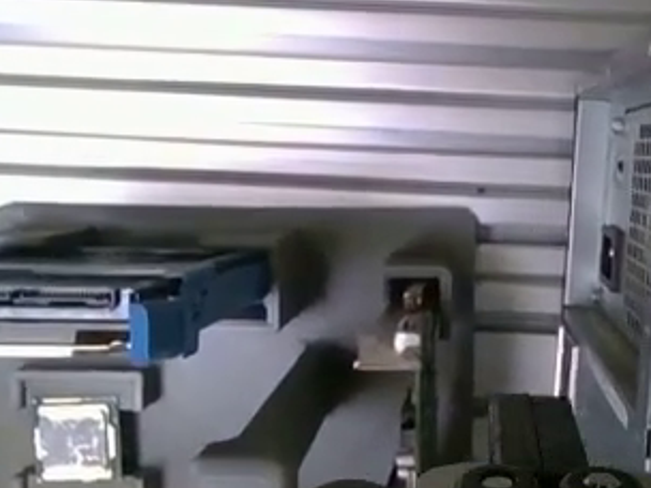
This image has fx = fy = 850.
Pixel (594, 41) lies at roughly 35 cm from the camera.
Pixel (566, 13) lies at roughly 36 cm from the camera.
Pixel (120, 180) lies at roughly 40 cm from the camera.
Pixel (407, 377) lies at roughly 38 cm from the camera.
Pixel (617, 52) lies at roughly 35 cm from the camera.
